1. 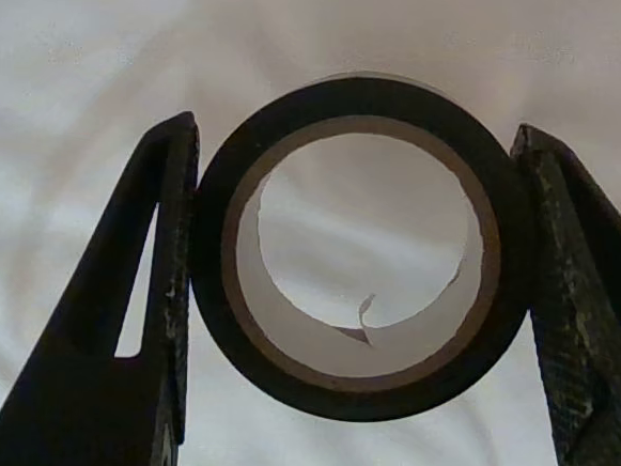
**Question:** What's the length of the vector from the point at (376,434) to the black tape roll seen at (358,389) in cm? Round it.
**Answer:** Approx. 7 centimeters.

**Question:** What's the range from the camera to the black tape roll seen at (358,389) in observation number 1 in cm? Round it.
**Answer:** Approx. 12 centimeters.

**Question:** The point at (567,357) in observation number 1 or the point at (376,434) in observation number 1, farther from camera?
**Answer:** The point at (376,434) in observation number 1.

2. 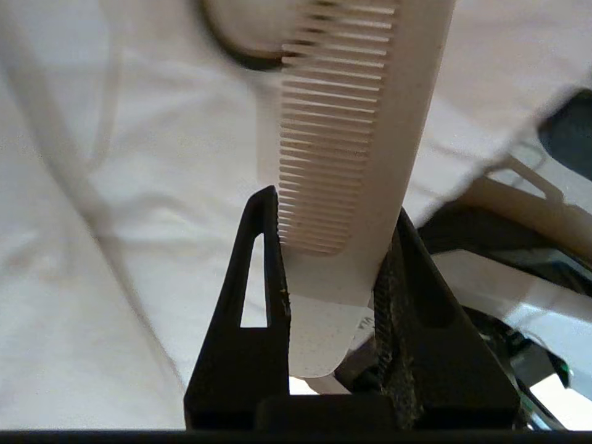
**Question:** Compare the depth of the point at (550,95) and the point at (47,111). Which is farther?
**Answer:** The point at (47,111).

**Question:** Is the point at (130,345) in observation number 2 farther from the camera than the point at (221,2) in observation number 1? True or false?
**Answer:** True.

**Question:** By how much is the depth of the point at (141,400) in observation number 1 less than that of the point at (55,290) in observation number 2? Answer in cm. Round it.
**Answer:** 12 centimeters.

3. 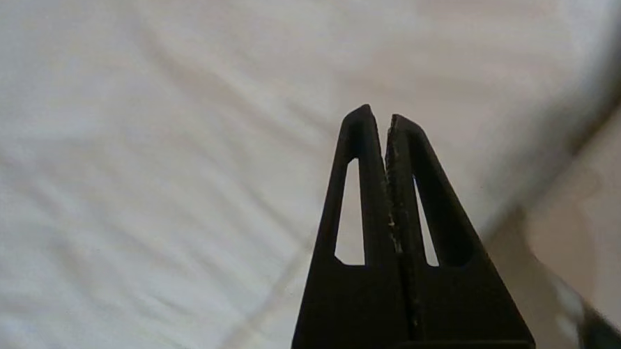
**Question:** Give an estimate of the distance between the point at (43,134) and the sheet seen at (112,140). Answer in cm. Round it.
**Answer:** Approx. 8 centimeters.

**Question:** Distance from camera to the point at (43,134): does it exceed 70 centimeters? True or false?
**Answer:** False.

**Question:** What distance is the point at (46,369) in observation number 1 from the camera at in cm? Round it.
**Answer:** Approx. 8 centimeters.

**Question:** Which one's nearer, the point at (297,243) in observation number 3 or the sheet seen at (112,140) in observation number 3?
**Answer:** The point at (297,243) in observation number 3.

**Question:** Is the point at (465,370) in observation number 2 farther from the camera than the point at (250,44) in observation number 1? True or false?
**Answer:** False.

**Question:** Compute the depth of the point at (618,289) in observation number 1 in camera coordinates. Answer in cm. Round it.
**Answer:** Approx. 9 centimeters.

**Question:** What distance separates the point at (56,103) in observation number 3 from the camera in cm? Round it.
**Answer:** Approx. 32 centimeters.

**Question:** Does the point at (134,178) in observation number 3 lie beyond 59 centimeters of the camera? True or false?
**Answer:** False.

